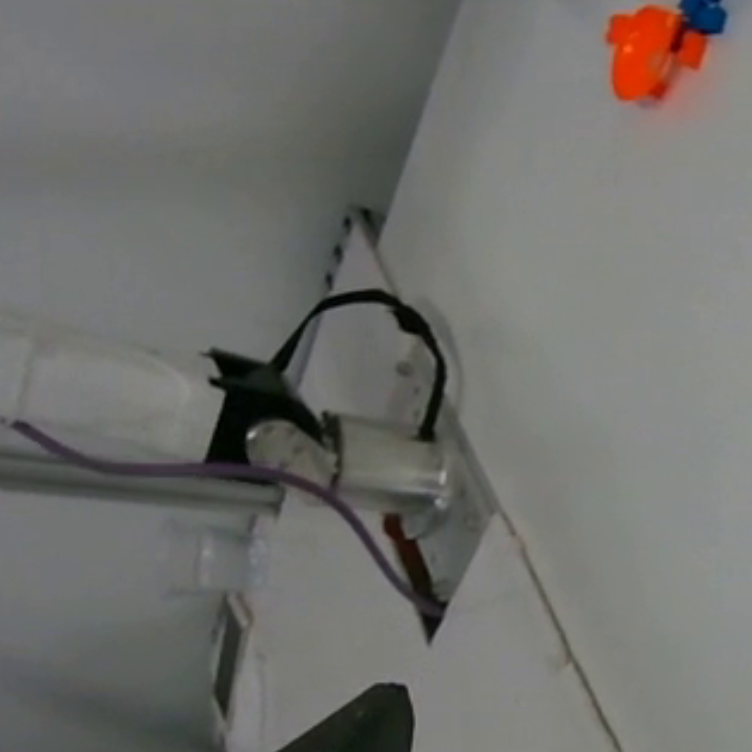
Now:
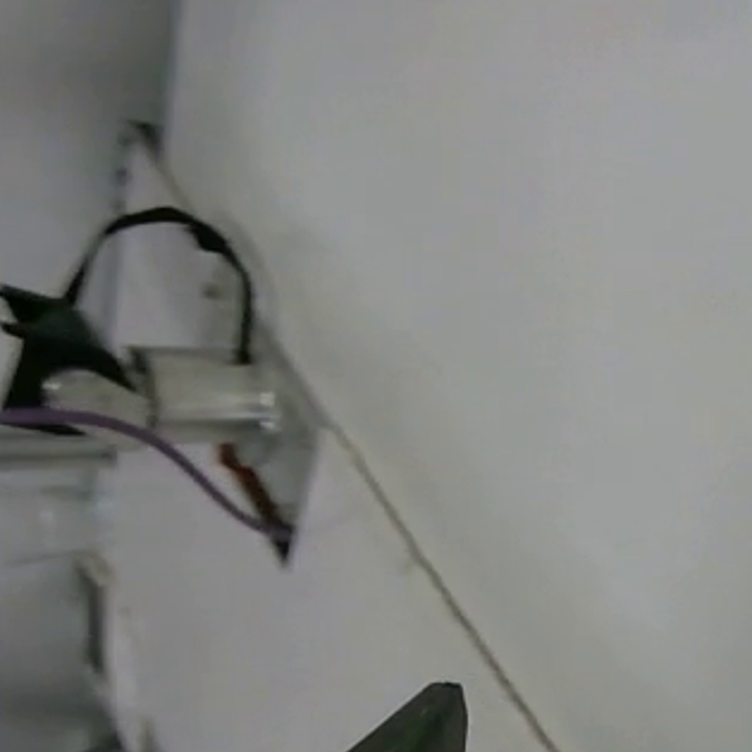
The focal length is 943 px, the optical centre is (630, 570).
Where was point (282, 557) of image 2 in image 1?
[429, 630]
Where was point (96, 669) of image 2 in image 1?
[221, 705]
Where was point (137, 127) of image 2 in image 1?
[360, 212]
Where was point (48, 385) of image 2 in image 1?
[250, 435]
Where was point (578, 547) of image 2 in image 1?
[743, 674]
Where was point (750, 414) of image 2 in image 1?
out of view
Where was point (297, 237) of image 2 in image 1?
[495, 330]
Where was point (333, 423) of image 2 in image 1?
[502, 510]
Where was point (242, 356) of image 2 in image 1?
[425, 434]
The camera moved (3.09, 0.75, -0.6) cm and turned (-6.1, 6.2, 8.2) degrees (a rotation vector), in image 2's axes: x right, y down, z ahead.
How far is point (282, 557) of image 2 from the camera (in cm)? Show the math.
Match in image 1: (429, 630)
Lens distortion: small
Without the rotation = (429, 630) rotated by (6.1, -6.2, -8.2) degrees = (324, 566)
Parallax in x = 324 − 282 = 42 px
Pixels from centre = 324 − 630 = -306 px
Depth = (focal length × move right − pixels from centre × move ahead) ÷ parallax = (943 × 3.09 − (-306) × (-0.6)) ÷ 42 = (2913.87 − 183.6) ÷ 42 = 2730.27 ÷ 42 = 65.0 cm
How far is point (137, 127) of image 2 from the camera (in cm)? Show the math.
Match in image 1: (360, 212)
Lens distortion: too large to triangulate
Estimated depth ≈ 79.0 cm
